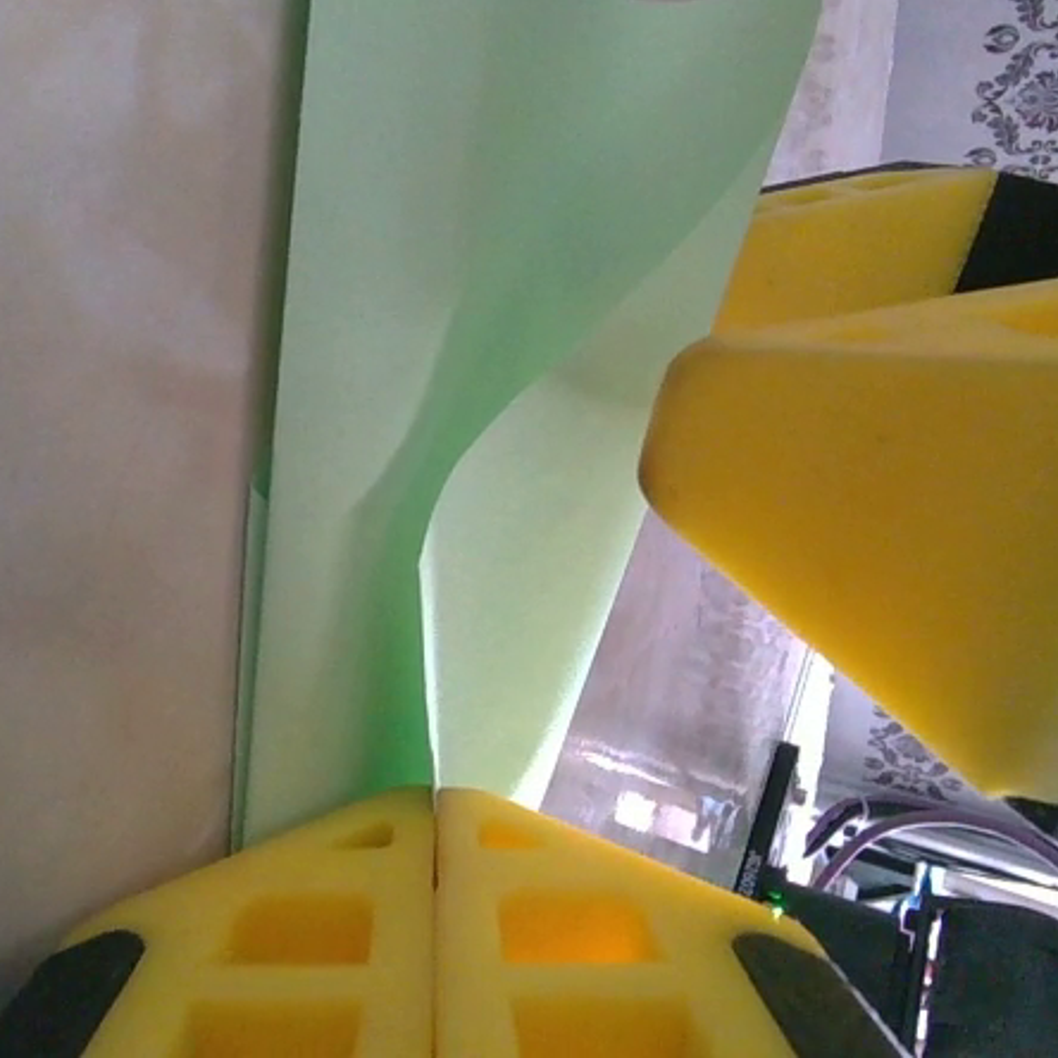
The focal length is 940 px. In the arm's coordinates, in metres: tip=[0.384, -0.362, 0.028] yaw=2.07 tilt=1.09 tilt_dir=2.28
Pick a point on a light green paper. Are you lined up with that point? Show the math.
Light green paper: pixel (534, 151)
Spot straight below the gripper: (341, 805)
Offset right in the image ≈ 0.030 m
Offset up in the image ≈ 0.067 m
Image right, in the arm's axes = (cos(yaw), sin(yaw)) = (cos(2.07), sin(2.07)) = (-0.479, 0.878)
Image up, in the arm's axes = (-sin(yaw), cos(yaw)) = (-0.878, -0.479)
Move = offset right × image right + offset up × image up = 0.030 × (-0.479, 0.878) + 0.067 × (-0.878, -0.479) = (-0.073, -0.006) m
Target = tip + move = (0.384, -0.362) + (-0.073, -0.006) = (0.311, -0.368) m
Distance to move = √((-0.073)² + (-0.006)²) = 0.073 m
Lined up (within 0.02 m)? 0.073 ≥ 0.02, so no
